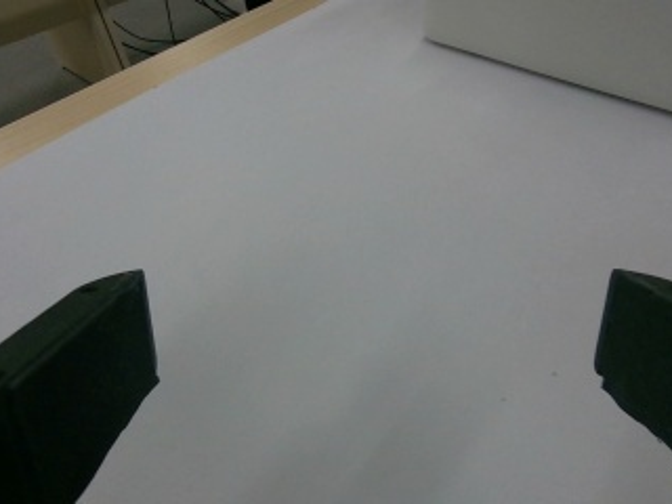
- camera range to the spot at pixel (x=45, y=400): 0.062 meters
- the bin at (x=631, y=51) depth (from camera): 0.298 meters
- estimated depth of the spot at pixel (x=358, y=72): 0.383 meters
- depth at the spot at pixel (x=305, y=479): 0.171 meters
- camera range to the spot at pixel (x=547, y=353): 0.202 meters
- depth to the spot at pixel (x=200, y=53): 0.460 meters
